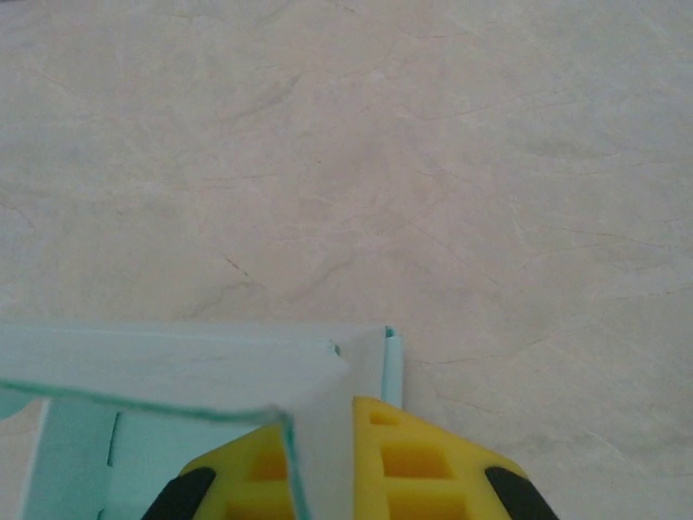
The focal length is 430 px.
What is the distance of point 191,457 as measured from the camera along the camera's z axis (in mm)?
207

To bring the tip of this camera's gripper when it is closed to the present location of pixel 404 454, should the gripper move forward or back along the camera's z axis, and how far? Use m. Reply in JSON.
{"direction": "back", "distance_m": 0.022}

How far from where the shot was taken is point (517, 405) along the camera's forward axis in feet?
0.630

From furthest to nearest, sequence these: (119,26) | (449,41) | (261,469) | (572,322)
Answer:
(119,26) > (449,41) > (572,322) > (261,469)

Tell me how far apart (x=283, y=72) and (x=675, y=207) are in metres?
0.248

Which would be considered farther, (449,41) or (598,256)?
(449,41)

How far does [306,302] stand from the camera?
0.749 feet

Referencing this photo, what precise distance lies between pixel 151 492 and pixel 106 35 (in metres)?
0.344

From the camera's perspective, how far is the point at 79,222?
277mm

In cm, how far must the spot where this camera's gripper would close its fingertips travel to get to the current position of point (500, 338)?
13.4

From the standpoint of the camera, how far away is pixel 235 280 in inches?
9.48

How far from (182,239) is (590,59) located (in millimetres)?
270

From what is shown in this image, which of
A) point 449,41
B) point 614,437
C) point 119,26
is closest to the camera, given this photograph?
point 614,437

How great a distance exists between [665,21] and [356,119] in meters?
0.194

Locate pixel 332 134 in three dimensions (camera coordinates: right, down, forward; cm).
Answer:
(-0.5, -7.9, 26.7)

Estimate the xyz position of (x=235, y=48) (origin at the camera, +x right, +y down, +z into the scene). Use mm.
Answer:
(-78, -157, 312)

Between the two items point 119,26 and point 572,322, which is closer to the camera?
point 572,322

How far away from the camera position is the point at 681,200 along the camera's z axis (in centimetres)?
21.3

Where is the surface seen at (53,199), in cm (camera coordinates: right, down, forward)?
(-19.7, -4.2, 28.8)

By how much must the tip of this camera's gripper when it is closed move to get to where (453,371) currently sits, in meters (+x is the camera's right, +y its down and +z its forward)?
(0.052, 0.017, 0.110)

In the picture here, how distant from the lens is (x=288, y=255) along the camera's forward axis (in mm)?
241

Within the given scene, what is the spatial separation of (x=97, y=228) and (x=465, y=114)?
241 millimetres

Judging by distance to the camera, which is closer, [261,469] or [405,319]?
[261,469]

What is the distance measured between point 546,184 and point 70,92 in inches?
13.63

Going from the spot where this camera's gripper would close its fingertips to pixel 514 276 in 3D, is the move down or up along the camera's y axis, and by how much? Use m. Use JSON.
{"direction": "up", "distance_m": 0.027}

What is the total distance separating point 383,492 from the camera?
0.058 meters

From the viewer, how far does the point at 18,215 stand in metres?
0.289
